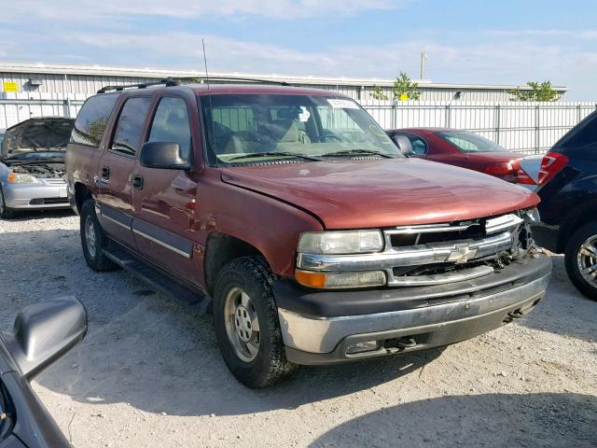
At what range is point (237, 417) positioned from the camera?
328 centimetres

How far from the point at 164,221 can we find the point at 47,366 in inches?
102

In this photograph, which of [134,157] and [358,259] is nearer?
[358,259]

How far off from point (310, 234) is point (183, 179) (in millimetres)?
1428

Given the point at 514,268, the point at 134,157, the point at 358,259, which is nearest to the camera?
the point at 358,259

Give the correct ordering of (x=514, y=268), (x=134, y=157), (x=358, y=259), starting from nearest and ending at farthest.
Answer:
(x=358, y=259) < (x=514, y=268) < (x=134, y=157)

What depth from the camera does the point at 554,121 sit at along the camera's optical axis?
74.1 feet

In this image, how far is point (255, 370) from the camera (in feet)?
11.2

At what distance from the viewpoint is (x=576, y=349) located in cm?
409

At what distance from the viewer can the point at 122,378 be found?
3.78 meters

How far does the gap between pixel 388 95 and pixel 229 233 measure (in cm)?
3118

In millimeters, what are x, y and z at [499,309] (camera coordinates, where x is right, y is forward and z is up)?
(1150, 3305, -488)

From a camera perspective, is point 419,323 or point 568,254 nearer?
point 419,323

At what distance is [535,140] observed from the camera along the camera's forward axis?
22188 mm

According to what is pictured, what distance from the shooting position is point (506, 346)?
4156 millimetres

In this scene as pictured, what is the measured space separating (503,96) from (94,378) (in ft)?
129

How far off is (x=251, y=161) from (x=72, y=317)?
2.23 meters

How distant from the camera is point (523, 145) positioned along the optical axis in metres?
21.8

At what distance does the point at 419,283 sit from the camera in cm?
307

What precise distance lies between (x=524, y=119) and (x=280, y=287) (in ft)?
69.0

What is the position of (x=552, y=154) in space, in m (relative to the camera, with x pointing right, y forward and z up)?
(2.39, 5.43, 0.65)

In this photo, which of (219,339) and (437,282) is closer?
(437,282)

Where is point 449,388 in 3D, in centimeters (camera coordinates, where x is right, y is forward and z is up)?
(92, 355, -101)
